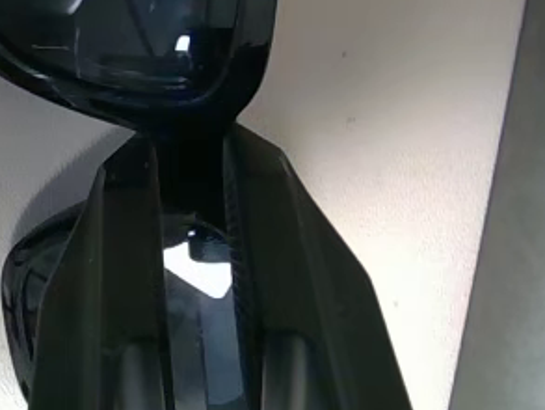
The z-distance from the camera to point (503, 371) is 7.4 in.
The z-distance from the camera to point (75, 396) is 3.1 in.
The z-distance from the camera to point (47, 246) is 5.4 in.
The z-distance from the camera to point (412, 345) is 7.3 in.
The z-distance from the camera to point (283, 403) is 3.4 in.
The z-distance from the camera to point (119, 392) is 3.2 in.
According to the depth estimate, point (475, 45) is 6.2 in from the camera.
